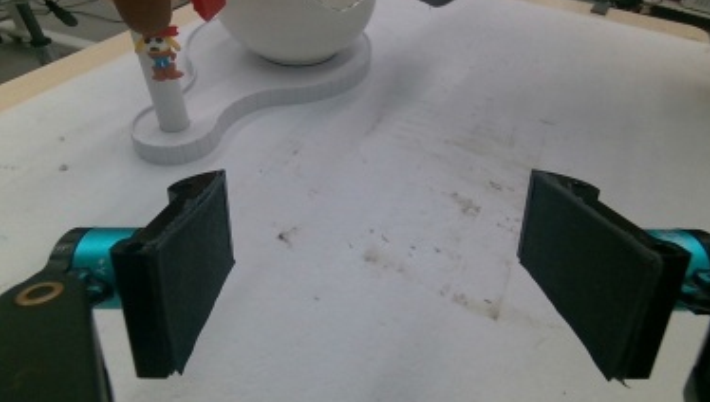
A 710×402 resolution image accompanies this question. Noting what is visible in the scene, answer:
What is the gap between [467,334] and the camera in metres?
0.201

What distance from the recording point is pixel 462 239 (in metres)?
0.243

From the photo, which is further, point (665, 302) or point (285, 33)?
point (285, 33)

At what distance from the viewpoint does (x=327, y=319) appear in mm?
200

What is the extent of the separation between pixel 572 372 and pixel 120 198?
25.9cm

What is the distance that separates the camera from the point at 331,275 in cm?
21.7

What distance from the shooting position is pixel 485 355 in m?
0.195

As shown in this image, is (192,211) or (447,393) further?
(447,393)

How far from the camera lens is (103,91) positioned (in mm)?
320

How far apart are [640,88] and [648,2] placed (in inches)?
100.56

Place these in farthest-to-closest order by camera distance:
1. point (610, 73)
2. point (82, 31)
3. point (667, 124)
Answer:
1. point (82, 31)
2. point (610, 73)
3. point (667, 124)

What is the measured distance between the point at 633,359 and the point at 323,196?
0.648ft

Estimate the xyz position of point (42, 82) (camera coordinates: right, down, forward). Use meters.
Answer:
(-0.277, -0.105, 0.351)

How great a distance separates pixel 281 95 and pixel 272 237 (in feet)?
0.447

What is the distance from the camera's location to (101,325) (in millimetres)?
187

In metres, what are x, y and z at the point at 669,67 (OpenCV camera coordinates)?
(0.327, -0.140, 0.435)

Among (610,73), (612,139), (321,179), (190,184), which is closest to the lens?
(190,184)

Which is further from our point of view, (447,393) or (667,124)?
(667,124)

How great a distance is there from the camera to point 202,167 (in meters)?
0.267

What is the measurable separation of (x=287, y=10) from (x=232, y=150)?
0.106 m

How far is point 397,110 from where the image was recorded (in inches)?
13.11

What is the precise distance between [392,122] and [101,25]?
1.918 meters

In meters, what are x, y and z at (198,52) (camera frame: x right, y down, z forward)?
(-0.137, -0.130, 0.351)
